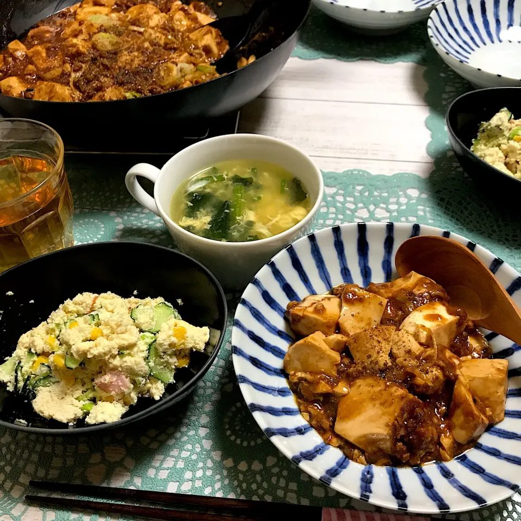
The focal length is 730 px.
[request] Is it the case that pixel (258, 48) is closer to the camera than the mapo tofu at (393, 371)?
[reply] No.
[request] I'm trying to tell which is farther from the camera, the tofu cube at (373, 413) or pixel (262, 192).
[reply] Pixel (262, 192).
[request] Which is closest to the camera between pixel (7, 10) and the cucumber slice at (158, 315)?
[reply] The cucumber slice at (158, 315).
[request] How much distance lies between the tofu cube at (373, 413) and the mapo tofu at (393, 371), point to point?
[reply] ~3.7 cm.
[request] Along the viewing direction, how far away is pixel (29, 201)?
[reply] ~53.6 cm.
